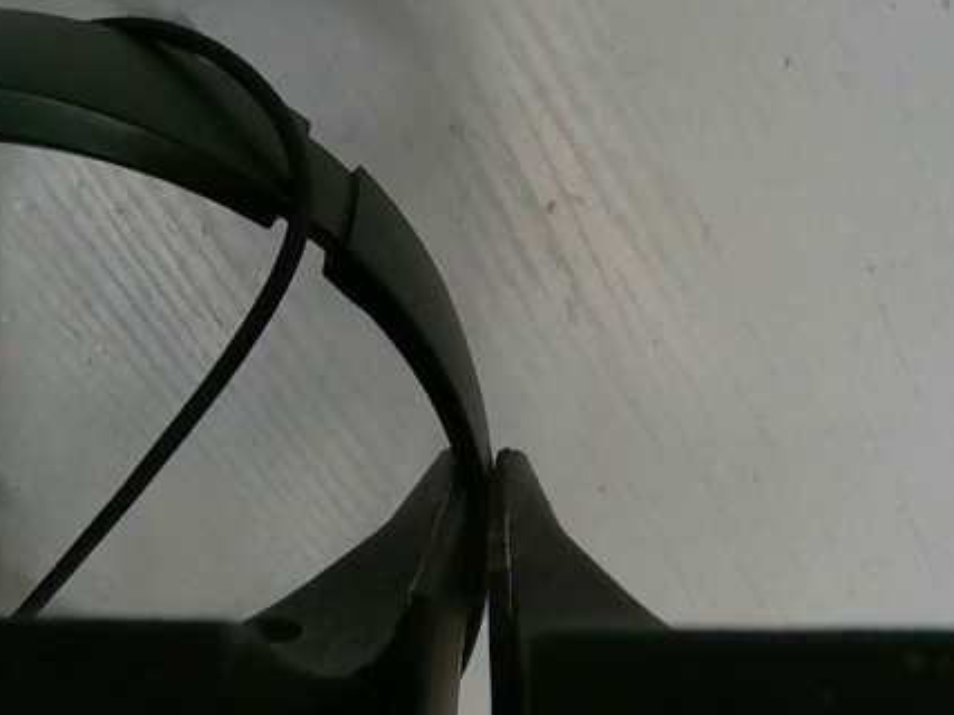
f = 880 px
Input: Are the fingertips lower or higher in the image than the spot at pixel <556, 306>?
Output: In the image, the fingertips appear lower than the spot at pixel <556, 306>.
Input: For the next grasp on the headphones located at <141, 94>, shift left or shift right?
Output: From what I can see, left.
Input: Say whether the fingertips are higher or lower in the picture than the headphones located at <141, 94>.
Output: The fingertips are lower in the picture.
